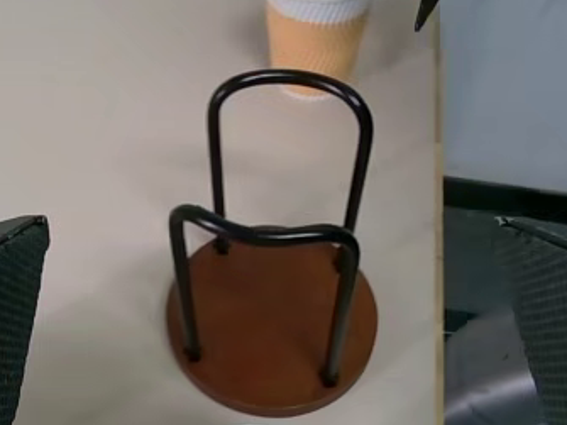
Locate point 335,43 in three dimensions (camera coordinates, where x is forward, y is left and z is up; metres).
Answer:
(0.427, -0.033, 0.108)

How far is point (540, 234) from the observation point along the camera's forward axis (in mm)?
97

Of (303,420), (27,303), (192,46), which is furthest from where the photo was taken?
(192,46)

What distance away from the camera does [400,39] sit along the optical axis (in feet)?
1.606

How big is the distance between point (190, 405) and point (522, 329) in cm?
24.0

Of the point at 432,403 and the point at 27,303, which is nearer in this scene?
the point at 27,303

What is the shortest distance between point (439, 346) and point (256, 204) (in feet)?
0.414

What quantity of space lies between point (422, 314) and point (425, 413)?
52 mm

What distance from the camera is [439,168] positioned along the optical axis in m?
0.417

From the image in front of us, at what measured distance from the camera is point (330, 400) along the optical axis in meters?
0.318

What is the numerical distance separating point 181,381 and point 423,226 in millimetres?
161

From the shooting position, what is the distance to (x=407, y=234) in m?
0.384

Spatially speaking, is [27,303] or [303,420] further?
[303,420]

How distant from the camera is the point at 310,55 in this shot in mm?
433

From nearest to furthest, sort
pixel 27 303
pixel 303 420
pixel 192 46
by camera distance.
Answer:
1. pixel 27 303
2. pixel 303 420
3. pixel 192 46

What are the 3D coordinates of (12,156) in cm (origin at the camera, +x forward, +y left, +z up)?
(41.1, 17.4, 3.6)

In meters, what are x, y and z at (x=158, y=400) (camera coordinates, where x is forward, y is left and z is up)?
(0.318, 0.060, -0.090)

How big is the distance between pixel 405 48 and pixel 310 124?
103 millimetres

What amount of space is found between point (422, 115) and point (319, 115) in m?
0.066

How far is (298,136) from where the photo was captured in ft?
1.409

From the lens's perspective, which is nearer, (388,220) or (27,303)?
(27,303)

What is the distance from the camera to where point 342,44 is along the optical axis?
0.431 m

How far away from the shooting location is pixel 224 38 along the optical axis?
489mm
